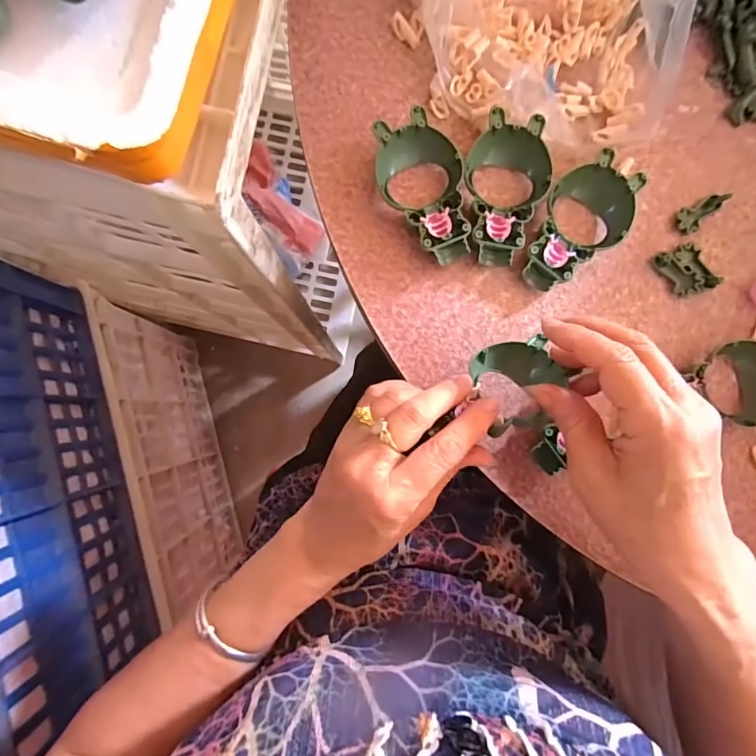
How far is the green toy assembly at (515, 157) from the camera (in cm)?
31.9
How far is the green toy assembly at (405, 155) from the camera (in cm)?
31.5
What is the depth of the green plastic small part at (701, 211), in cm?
33.4
